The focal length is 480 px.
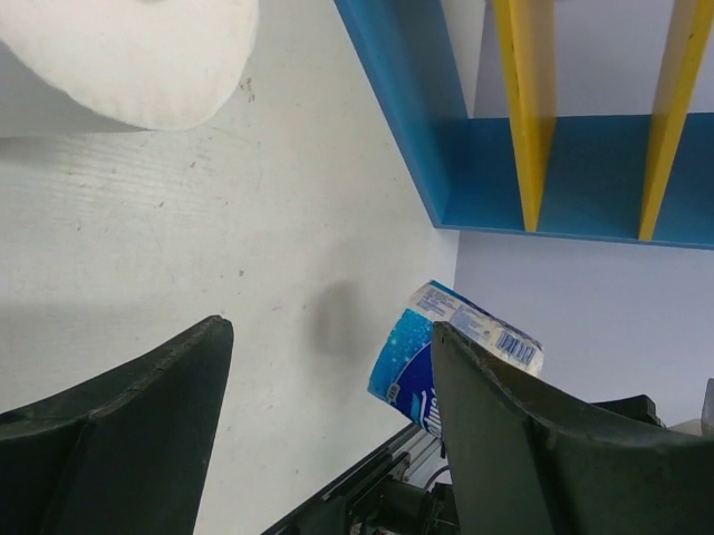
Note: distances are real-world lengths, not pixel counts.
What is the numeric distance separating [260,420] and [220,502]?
65 millimetres

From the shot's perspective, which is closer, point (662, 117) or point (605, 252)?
point (662, 117)

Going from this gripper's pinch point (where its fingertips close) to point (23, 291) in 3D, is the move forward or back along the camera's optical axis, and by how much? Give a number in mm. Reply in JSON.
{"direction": "forward", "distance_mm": 65}

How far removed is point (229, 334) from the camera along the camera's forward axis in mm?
148

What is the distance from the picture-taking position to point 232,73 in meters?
0.176

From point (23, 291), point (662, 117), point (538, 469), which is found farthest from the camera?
point (662, 117)

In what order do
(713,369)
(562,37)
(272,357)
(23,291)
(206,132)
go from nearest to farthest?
(23,291) → (206,132) → (272,357) → (713,369) → (562,37)

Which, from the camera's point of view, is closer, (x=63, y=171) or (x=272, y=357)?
(x=63, y=171)

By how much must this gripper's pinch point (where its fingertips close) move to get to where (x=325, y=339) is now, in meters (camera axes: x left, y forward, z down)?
(0.022, 0.318, 0.051)

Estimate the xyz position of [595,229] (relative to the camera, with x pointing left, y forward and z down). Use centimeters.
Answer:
(-30.5, 62.4, -4.9)

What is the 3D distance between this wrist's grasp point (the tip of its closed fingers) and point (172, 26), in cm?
10.6

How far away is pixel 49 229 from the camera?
0.221 meters

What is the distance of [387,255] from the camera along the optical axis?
0.579 metres

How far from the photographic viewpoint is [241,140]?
332mm

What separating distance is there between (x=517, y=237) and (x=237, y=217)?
25.32 inches

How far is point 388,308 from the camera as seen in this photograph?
601 mm

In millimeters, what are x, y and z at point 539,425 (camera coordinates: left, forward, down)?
(-27, 70, 23)

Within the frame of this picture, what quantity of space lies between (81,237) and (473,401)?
0.215m

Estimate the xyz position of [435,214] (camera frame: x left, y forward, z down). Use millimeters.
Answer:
(-112, 692, -75)

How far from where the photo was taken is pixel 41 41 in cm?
11.6

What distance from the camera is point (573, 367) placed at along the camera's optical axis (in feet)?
2.658

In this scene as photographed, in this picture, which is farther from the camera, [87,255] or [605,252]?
[605,252]

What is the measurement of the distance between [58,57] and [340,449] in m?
0.480

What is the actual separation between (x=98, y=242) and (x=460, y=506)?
21.7cm

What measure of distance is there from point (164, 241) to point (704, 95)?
83.1 cm

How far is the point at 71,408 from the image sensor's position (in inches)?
3.01

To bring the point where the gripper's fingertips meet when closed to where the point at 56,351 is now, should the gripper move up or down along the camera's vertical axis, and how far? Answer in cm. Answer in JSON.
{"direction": "down", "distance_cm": 2.2}
